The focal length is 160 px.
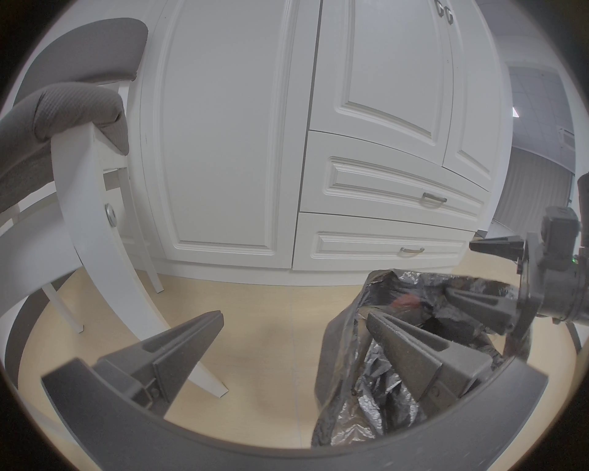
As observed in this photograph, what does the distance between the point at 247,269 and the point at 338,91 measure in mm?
503

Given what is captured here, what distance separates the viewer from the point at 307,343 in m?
0.343

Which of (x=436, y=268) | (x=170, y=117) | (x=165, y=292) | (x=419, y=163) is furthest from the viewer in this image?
(x=436, y=268)

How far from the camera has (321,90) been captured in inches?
9.73

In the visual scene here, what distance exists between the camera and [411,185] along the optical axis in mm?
351

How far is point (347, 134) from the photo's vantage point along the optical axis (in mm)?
295

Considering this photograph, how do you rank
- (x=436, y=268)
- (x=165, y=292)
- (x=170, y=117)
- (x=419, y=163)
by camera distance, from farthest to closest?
(x=436, y=268) > (x=165, y=292) > (x=419, y=163) > (x=170, y=117)

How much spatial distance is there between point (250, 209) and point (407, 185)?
1.333 feet

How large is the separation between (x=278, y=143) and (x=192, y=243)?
1.133 feet

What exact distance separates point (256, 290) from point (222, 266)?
0.128 metres

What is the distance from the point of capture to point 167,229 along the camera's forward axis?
37.2 centimetres

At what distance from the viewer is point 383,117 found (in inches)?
10.82

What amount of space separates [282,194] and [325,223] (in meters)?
0.129

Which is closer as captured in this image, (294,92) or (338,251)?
(294,92)

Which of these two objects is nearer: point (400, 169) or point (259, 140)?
point (259, 140)

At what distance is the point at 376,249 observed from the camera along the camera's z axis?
0.448 metres

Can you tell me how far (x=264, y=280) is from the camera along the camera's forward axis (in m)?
0.488

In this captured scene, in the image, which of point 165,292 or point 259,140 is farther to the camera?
point 165,292

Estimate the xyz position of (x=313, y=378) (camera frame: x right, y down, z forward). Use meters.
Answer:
(0.042, 0.309, 0.269)

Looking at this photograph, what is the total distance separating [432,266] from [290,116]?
0.728m

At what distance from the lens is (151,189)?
313mm

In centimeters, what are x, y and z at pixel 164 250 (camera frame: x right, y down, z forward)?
(-39.7, 4.5, 40.2)

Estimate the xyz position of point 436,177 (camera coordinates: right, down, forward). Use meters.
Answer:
(0.402, -0.163, 0.340)
